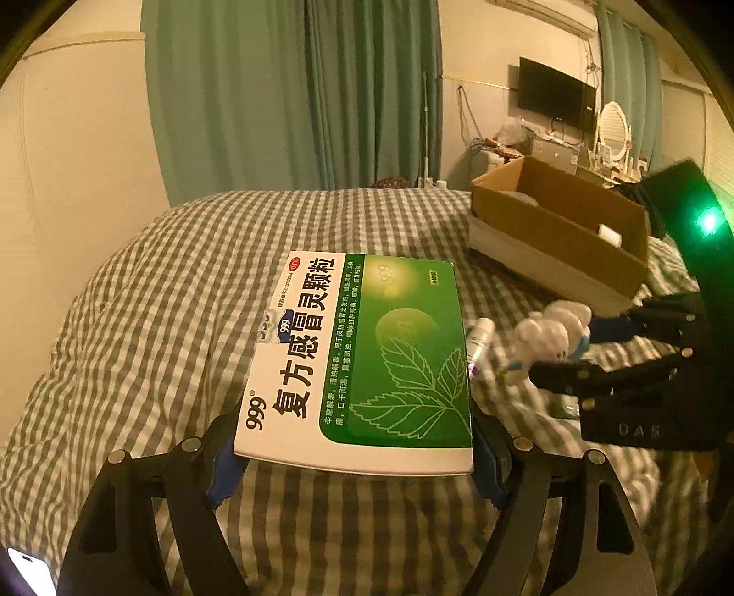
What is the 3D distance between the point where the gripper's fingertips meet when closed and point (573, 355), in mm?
140

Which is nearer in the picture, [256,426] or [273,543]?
[256,426]

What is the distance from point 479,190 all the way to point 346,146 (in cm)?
189.8

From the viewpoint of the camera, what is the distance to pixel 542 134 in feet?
4.192

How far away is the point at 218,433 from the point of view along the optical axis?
0.078 meters

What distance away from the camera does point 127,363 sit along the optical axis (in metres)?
0.200

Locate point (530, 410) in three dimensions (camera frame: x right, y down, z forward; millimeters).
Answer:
(138, 77, 184)

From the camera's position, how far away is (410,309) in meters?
0.109

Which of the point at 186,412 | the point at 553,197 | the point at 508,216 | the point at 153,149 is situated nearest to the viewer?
the point at 186,412

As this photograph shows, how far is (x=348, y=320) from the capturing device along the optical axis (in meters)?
0.105

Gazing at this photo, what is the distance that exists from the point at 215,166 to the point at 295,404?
3.082ft

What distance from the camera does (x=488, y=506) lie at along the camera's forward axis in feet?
0.432

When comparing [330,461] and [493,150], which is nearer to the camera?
[330,461]

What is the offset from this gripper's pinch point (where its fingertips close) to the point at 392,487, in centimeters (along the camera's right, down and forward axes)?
(2.2, 7.0, 1.5)

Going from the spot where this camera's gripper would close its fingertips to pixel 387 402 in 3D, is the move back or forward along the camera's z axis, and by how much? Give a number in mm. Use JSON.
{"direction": "back", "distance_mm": 42}

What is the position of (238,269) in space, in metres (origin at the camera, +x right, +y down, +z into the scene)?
(-0.144, -0.053, 0.323)

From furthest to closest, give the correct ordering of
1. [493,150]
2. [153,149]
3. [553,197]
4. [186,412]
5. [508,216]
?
[493,150], [153,149], [553,197], [508,216], [186,412]

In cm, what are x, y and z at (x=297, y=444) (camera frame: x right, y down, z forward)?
(-1.8, 4.1, 8.0)

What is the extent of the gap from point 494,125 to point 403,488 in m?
2.178

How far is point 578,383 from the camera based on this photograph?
104mm

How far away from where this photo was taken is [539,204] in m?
0.347

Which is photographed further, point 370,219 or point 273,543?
point 370,219

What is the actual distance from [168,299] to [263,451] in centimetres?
25.5

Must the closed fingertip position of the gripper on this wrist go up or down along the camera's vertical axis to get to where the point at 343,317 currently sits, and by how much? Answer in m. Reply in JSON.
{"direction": "up", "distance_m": 0.033}

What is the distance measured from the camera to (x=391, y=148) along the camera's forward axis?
185.1cm

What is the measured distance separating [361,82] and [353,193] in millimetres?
1724

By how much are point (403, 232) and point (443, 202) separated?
12.8 cm
